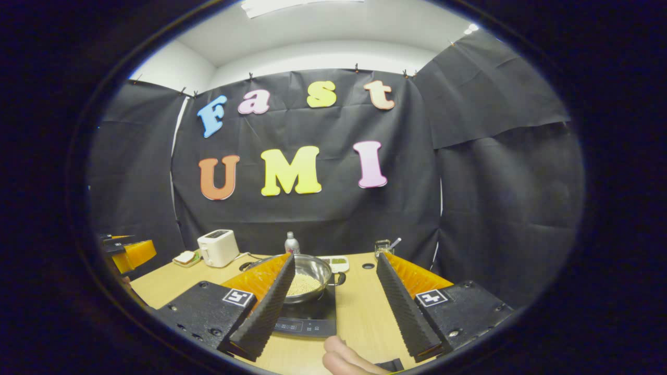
**I'd like to know the distance between pixel (397, 128) and pixel (261, 299).
[A] 2342 mm [B] 1075 mm [C] 493 mm**
[B]

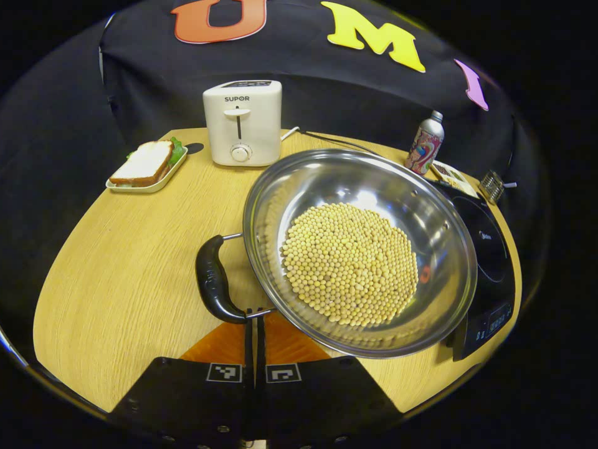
**I'd like to know the distance between pixel (253, 297) and pixel (225, 145).
[A] 826 mm [B] 253 mm [C] 457 mm [D] 140 mm**
[B]

